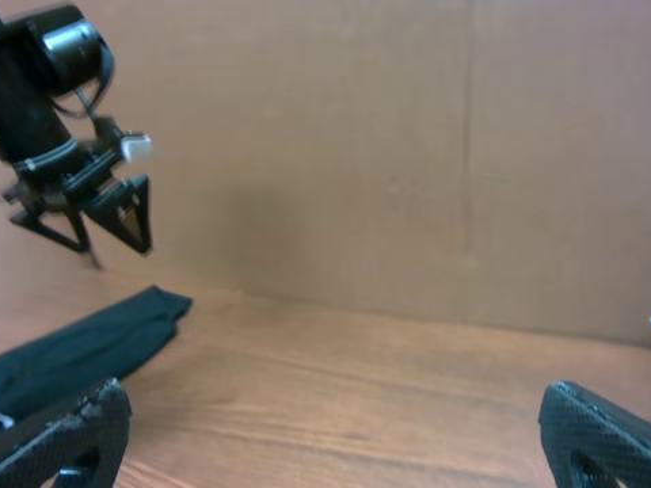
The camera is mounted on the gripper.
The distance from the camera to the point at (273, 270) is 0.786 m.
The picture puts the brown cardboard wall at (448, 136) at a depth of 0.545 m.
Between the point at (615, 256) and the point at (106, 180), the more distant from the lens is the point at (615, 256).
